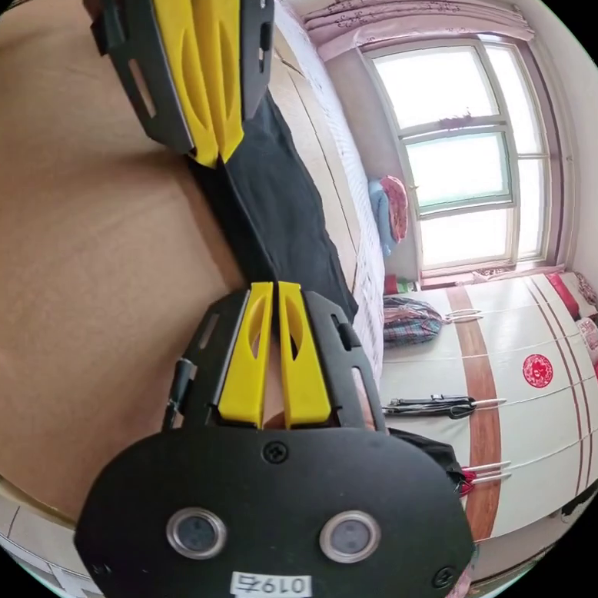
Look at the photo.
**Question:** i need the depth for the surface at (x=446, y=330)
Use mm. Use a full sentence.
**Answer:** The z-distance from the camera to the surface at (x=446, y=330) is 2413 millimeters.

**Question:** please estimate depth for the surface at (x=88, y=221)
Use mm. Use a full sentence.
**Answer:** Relative to the camera, the surface at (x=88, y=221) sits at a depth of 85 millimeters.

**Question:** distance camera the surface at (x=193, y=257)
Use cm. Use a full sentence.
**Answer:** The range from the camera to the surface at (x=193, y=257) is 16.4 centimeters.

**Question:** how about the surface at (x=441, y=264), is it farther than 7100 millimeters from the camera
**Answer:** No

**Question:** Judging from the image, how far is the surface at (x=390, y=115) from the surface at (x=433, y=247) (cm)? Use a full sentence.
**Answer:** The straight-line distance between the surface at (x=390, y=115) and the surface at (x=433, y=247) is 220.8 centimeters.

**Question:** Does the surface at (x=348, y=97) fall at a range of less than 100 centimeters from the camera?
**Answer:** No

